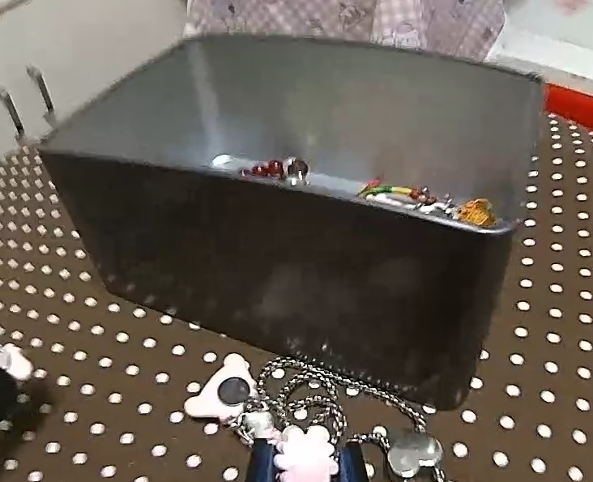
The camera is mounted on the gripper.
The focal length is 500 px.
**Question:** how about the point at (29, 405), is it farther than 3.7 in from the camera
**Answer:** Yes

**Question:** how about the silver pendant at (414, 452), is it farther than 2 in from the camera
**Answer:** Yes

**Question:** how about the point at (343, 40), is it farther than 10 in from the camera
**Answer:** No

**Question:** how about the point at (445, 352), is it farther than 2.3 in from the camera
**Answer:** Yes

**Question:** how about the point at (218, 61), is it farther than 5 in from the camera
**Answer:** Yes

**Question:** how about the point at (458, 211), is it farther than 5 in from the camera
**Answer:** Yes

